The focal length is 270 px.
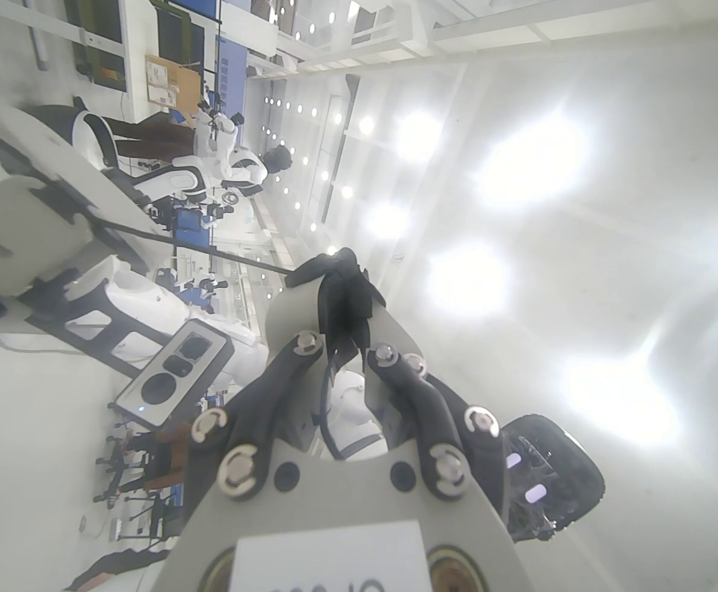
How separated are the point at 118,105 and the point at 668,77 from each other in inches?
276.71

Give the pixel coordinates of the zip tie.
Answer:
[193,247]

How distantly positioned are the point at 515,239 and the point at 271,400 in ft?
18.275

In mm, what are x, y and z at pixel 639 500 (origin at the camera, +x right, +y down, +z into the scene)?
(3797, 2747, 3861)

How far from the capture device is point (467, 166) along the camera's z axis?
17.564ft

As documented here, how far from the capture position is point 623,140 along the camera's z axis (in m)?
4.015

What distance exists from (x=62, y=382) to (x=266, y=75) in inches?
323.30

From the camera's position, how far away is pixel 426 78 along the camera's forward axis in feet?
19.389

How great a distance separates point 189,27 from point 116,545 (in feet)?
19.020

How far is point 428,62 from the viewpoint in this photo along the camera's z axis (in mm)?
5902

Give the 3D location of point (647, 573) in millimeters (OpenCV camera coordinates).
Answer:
(3819, 3668, 3827)

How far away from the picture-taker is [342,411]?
1.705 feet

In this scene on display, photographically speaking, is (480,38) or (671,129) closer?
(671,129)

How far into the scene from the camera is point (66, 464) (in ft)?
7.153

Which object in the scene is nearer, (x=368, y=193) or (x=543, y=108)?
(x=543, y=108)

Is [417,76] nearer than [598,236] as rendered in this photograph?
No

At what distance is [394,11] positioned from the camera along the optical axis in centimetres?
553.9

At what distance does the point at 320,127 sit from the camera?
775.5 centimetres
